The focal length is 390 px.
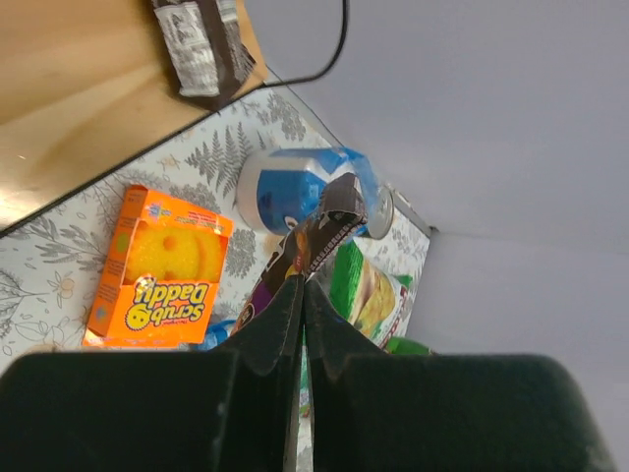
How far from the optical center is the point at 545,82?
14.70 inches

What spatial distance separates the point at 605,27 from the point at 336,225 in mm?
317

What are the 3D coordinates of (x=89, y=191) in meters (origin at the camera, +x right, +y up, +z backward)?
(-0.192, 0.043, -0.339)

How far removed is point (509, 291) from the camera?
2.767 feet

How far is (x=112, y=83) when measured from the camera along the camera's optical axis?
185mm

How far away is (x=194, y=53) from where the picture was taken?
0.20 m

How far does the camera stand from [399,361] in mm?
34

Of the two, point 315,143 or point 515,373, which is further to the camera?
point 315,143

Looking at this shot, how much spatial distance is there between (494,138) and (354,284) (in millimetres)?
264

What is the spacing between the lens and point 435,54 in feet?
1.26

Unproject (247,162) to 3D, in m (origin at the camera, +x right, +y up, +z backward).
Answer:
(-0.072, 0.092, -0.464)

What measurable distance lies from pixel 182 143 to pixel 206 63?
21.4cm

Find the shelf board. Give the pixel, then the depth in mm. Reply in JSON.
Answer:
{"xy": [69, 98], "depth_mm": 172}

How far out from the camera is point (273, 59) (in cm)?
46.5

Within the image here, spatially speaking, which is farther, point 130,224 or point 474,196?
point 474,196

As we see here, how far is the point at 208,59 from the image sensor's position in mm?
202

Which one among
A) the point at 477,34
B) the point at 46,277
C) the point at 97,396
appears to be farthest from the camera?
the point at 477,34

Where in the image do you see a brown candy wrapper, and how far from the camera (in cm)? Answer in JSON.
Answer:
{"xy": [319, 231], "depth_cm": 14.3}

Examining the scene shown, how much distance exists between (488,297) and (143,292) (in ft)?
2.51
